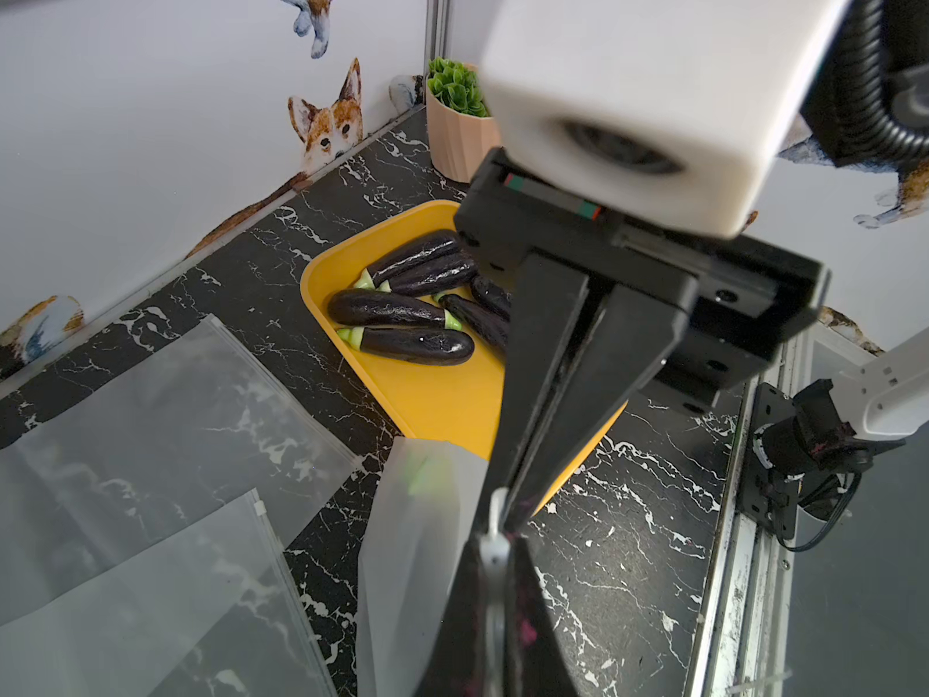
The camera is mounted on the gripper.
(1) the yellow tray near (440,402) less than 0.21 m from the end effector fingertips
Solution: No
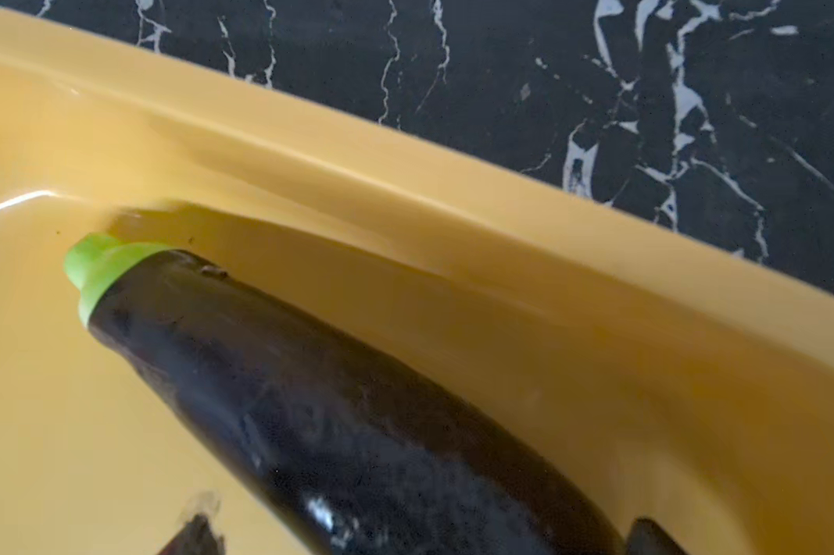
(2) the thicker eggplant near (456,531) less than 0.032 m from the end effector fingertips
Solution: Yes
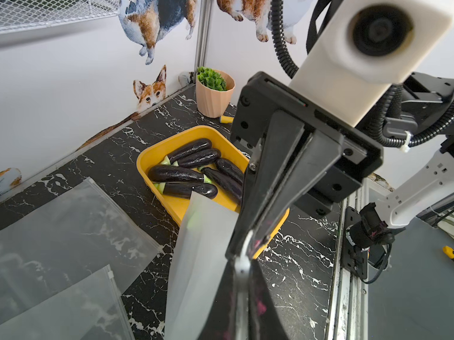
(3) the black eggplant near (177,189) less than 0.33 m from the end effector fingertips
Solution: No
